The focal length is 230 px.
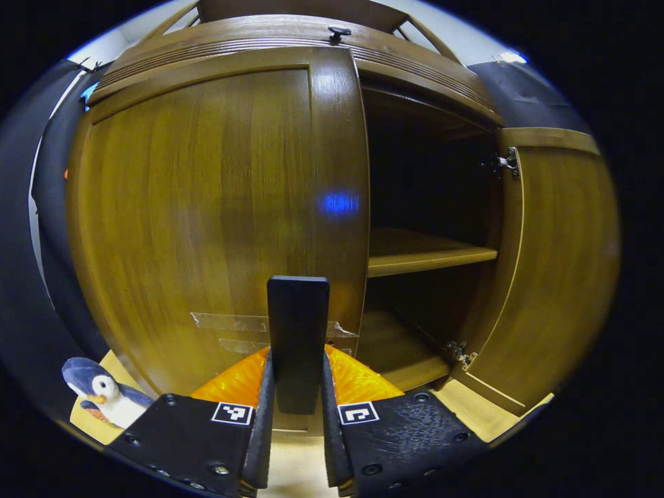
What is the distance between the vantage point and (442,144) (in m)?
0.312

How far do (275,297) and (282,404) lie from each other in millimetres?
110

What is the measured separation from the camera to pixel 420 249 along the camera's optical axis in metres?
0.247

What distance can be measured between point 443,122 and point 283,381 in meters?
0.354

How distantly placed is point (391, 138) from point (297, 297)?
1.163ft

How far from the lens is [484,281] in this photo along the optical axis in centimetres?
27.3

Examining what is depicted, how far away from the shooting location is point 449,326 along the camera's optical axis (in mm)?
338

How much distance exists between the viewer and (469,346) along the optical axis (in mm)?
277

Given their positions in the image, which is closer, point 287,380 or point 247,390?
point 247,390

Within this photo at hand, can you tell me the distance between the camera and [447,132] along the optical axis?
253 millimetres

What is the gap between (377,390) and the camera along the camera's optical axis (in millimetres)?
84

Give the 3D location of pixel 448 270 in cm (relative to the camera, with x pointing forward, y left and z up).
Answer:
(36.0, -21.2, -4.3)

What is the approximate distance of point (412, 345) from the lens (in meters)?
0.395

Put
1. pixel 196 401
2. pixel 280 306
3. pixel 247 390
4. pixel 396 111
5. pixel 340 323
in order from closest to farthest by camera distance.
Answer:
pixel 196 401
pixel 247 390
pixel 280 306
pixel 340 323
pixel 396 111

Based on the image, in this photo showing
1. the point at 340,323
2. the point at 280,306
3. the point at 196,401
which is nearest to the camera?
the point at 196,401

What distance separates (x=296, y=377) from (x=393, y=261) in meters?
0.136

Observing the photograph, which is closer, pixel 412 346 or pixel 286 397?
pixel 286 397

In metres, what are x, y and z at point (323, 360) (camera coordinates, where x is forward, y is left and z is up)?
(0.118, 0.003, -0.076)

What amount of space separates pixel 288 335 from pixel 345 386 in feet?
0.151

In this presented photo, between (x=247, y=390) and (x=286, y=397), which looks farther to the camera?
(x=286, y=397)

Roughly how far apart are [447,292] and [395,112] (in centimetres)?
33.4

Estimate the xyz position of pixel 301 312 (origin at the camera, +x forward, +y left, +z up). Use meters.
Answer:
(0.112, 0.015, -0.039)

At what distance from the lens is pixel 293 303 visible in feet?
0.364
